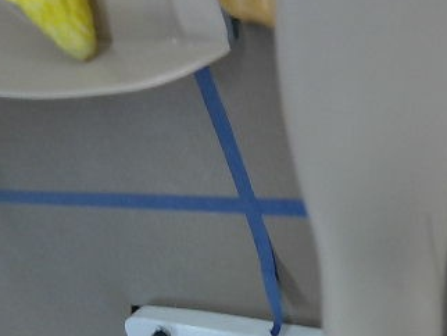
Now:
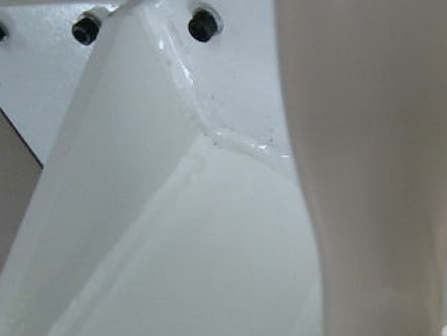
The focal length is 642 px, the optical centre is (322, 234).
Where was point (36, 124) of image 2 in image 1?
out of view
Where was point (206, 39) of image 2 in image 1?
out of view
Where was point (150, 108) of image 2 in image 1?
out of view
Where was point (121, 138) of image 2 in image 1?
out of view
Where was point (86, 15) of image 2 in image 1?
out of view
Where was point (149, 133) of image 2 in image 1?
out of view
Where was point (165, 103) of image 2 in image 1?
out of view
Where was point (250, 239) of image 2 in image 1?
out of view
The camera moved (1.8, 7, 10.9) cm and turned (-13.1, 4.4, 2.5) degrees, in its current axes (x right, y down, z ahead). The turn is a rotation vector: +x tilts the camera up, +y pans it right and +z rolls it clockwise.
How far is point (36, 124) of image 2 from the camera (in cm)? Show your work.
Same point in image 1: out of view, so can't triangulate
Depth ≈ 34.3 cm
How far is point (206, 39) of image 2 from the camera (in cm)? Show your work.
Same point in image 1: out of view, so can't triangulate
Depth ≈ 24.0 cm
